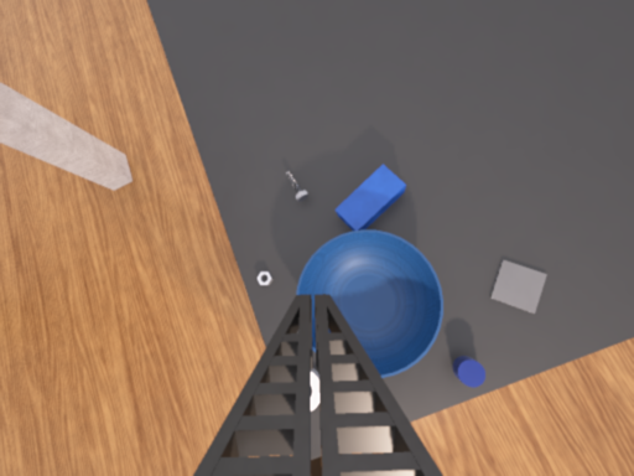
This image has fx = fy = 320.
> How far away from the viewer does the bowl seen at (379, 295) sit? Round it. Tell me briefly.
0.45 metres or so.
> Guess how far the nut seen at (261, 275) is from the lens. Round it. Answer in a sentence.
That's 0.49 metres.
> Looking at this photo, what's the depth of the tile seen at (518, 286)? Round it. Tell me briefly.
Roughly 0.42 metres.
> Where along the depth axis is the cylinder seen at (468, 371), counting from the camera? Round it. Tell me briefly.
0.39 metres or so.
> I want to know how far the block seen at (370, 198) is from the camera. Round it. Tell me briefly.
0.45 metres or so.
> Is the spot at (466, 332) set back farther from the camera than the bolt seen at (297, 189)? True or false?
False.
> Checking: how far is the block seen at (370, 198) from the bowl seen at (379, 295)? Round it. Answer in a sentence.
They're about 0.14 metres apart.
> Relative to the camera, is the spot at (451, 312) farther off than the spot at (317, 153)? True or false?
False.
